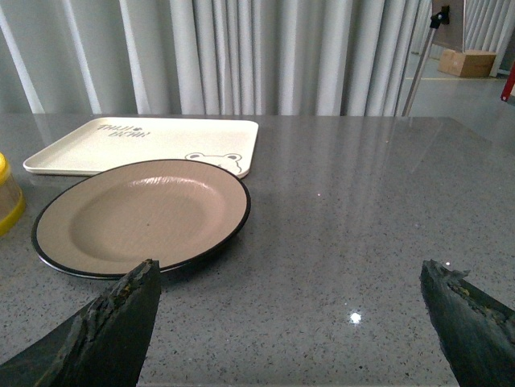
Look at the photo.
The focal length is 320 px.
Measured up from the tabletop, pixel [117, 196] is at 28 mm.
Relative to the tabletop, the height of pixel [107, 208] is 24 mm.
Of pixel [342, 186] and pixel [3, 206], pixel [342, 186] is lower.
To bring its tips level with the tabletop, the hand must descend 160 mm.
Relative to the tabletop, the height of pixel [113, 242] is 16 mm.
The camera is 230 mm above the tabletop.
